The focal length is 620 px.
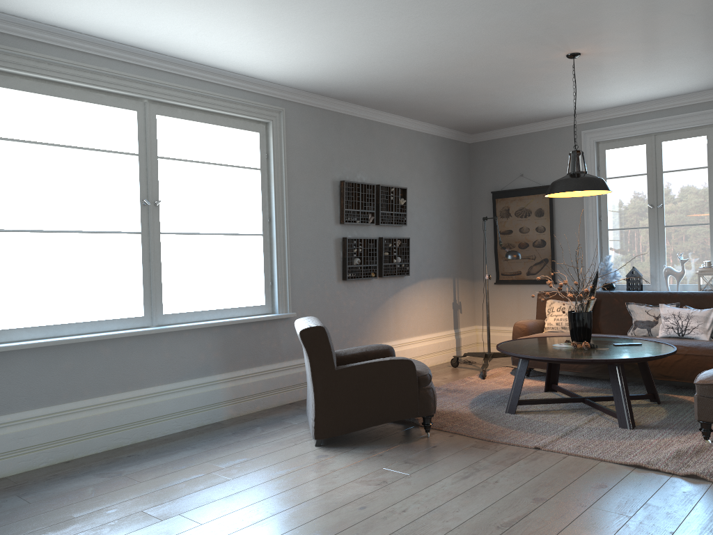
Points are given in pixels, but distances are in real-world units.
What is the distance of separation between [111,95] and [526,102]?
3.92 m

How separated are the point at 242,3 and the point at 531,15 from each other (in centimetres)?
183

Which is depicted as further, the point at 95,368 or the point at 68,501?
the point at 95,368

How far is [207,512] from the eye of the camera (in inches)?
118

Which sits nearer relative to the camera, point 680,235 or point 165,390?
point 165,390

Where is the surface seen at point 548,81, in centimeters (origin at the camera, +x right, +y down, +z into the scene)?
(170, -161, 547)

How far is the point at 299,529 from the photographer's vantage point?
9.10 ft

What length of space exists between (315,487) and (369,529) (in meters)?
0.61

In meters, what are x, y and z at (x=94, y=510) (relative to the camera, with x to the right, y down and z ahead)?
(-1.31, 1.23, 3.08)

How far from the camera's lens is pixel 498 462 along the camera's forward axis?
3591 mm

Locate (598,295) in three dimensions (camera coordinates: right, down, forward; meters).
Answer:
(2.42, 0.32, 6.18)

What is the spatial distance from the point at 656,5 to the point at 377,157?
3070mm

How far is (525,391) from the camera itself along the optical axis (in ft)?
17.7

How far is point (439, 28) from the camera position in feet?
13.5

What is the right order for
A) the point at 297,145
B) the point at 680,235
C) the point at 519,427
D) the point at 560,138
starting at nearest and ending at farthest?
1. the point at 519,427
2. the point at 297,145
3. the point at 680,235
4. the point at 560,138

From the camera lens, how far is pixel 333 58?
15.3 feet

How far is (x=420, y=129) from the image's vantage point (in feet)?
22.8

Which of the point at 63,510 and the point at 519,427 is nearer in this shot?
the point at 63,510

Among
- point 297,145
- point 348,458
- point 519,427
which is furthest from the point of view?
point 297,145

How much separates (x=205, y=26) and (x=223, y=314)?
7.09 ft

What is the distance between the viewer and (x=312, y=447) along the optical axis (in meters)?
4.01

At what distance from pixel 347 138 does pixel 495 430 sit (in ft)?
10.3

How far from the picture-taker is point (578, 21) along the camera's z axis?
161 inches
